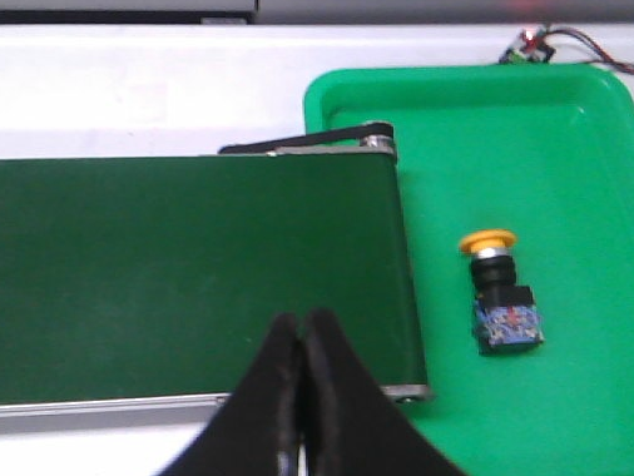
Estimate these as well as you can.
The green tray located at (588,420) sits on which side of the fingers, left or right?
Right.
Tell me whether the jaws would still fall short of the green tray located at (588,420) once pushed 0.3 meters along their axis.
Nope.
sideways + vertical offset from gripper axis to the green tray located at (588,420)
Right 0.173 meters and down 0.197 meters.
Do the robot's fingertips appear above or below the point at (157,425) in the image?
Above.
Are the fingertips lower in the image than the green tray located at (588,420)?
Nope.
